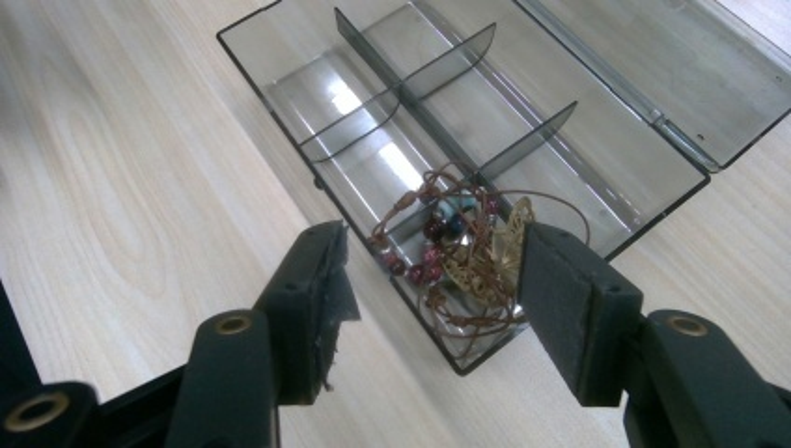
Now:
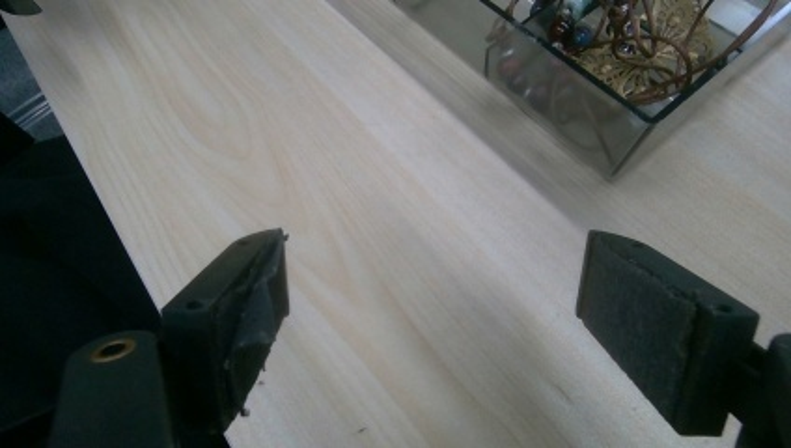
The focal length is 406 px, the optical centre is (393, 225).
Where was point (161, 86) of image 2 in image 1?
[86, 207]
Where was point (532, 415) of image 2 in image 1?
out of view
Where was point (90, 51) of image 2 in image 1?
[18, 155]
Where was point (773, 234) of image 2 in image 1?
[576, 419]
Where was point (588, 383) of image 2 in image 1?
out of view
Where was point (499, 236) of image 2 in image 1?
[365, 399]
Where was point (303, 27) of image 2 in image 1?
[224, 162]
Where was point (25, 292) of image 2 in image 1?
out of view
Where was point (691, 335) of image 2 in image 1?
on the gripper
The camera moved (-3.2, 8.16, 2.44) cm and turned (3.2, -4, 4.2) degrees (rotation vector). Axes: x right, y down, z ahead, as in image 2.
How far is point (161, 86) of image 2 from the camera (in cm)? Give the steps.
In image 1: (86, 207)
Lens distortion: small
Without the rotation = (86, 207) rotated by (-3.2, 4, -4.2) degrees = (129, 250)
Parallax in y = 250 - 86 = 164 px
Pixels from centre = 250 - 225 = 25 px
Depth = (focal length × move down - pixels from centre × move ahead) / parallax = (406 × 8.16 - 25 × 2.44) / 164 = (3312.96 - 61) / 164 = 3251.96 / 164 = 19.8 cm
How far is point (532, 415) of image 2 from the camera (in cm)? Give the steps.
In image 1: out of view, so can't triangulate
Estimated depth ≈ 12.6 cm
